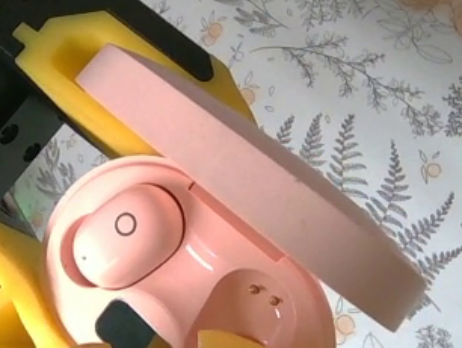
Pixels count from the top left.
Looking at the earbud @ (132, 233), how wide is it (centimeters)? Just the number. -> 1.4
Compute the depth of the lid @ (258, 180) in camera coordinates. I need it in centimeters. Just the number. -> 6.9
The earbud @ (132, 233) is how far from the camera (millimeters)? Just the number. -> 102
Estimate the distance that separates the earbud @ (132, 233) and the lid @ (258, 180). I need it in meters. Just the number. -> 0.038
